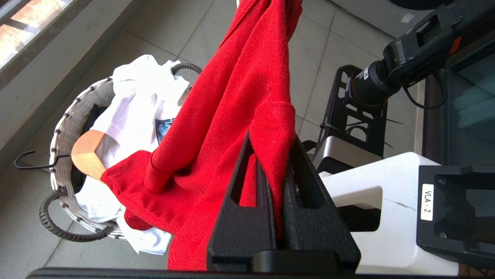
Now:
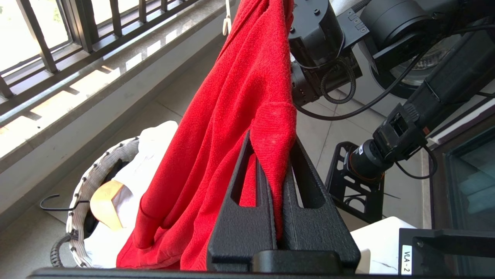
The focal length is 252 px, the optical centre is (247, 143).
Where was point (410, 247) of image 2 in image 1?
[431, 186]
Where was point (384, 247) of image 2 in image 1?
[401, 186]
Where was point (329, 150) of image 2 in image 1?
[326, 76]
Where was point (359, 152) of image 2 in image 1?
[364, 77]
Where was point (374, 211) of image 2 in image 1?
[376, 139]
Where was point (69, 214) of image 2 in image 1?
[51, 171]
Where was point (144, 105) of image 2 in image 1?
[113, 37]
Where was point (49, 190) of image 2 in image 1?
[28, 142]
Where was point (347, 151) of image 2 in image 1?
[349, 76]
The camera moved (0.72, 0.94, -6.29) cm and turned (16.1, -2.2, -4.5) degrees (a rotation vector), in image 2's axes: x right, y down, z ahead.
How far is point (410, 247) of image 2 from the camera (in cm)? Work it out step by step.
Same point in image 1: (431, 186)
Lens distortion: small
Corrected for the turn = (431, 186) rotated by (-16.1, 2.2, 4.5) degrees = (460, 285)
Disparity in x = 460 - 410 = 50 px
Pixels from centre = 460 - 247 = 213 px
Depth = (focal length × move right - pixels from centre × move ahead) / disparity = (252 × 0.72 - 213 × (-6.29)) / 50 = (181.44 - (-1339.77)) / 50 = 1521.21 / 50 = 30.4 cm
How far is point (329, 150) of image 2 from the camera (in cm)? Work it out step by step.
Same point in image 1: (326, 76)
Lens distortion: small
Corrected for the turn = (326, 76) rotated by (-16.1, 2.2, 4.5) degrees = (336, 154)
Disparity in x = 336 - 329 = 7 px, too small to triangulate
Depth ≈ 138.5 cm
